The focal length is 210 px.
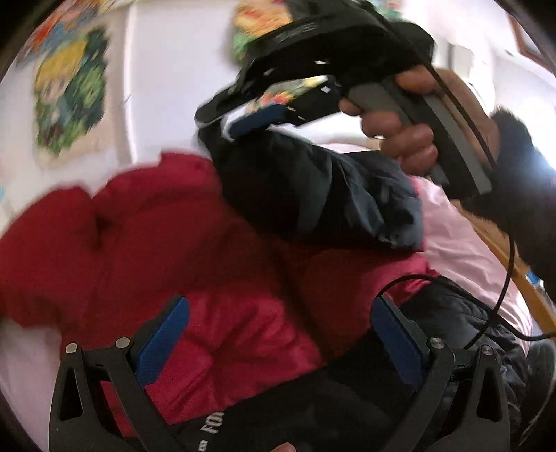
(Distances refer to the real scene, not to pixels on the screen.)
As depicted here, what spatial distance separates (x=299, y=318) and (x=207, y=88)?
0.52 meters

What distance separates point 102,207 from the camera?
18.9 centimetres

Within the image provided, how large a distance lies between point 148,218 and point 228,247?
10.1cm

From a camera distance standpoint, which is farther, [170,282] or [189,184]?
[189,184]

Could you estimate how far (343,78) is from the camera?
0.337 ft

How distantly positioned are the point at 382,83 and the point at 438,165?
0.229ft

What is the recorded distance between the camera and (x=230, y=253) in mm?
244

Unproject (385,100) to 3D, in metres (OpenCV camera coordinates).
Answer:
(0.076, -0.094, 0.114)

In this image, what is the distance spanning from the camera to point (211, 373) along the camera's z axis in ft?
0.51

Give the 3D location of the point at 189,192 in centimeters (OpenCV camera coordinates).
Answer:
(-11.4, -5.4, 25.6)

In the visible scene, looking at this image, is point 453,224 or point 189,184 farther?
point 453,224

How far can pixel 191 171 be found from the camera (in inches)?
10.81

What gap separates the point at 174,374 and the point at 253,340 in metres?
0.08

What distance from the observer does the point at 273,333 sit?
0.20 meters

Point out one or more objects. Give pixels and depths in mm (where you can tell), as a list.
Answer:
- black cable [507, 278]
- red padded jacket [181, 243]: 216 mm
- pale pink sheet [462, 243]

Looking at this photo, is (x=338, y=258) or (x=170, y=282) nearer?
(x=170, y=282)

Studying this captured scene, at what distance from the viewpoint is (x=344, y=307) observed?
0.23m

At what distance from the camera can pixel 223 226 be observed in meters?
0.26
